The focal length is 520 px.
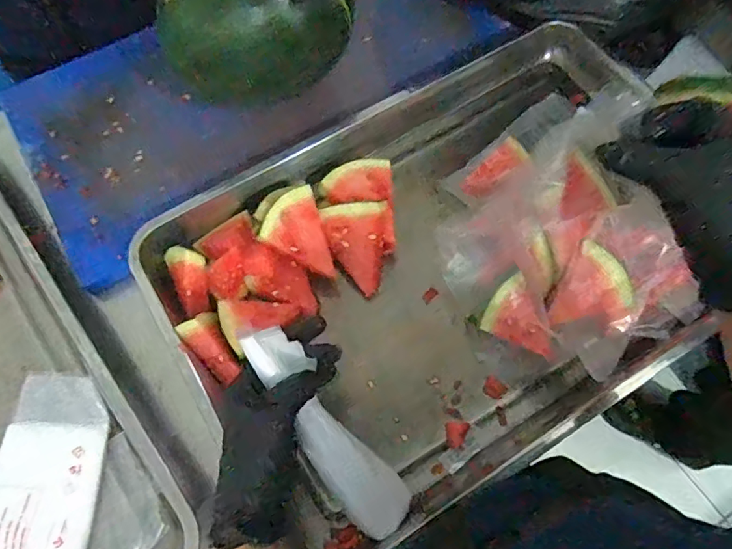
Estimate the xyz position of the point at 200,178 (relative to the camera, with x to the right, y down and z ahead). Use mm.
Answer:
(-191, -111, 595)

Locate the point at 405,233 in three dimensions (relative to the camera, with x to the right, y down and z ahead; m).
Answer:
(0.044, -0.045, 0.567)

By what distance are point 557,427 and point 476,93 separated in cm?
41.1

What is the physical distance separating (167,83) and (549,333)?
0.52m

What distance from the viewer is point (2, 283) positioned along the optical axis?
21.89 inches

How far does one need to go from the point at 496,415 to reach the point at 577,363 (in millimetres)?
91

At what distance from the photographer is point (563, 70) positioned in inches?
25.04

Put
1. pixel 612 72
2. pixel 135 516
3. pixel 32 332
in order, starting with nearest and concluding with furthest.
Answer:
pixel 135 516, pixel 32 332, pixel 612 72

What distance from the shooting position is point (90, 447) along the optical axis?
1.568ft

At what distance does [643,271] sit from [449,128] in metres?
0.29

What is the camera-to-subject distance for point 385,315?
0.55 meters

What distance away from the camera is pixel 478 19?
648 millimetres

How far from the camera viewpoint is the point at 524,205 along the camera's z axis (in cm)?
52.9

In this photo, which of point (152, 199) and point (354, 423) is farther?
point (152, 199)

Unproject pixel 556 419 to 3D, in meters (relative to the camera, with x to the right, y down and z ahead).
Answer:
(0.179, 0.136, 0.486)

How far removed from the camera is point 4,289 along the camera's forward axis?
55.5cm

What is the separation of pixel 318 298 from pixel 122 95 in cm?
35.1

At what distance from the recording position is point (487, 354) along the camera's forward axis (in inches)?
20.27

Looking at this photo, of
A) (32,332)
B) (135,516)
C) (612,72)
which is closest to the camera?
(135,516)

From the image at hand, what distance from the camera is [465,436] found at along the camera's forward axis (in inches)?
19.36

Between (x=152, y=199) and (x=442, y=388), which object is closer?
(x=442, y=388)

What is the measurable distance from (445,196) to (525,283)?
0.13m

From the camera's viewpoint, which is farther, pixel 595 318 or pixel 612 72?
pixel 612 72
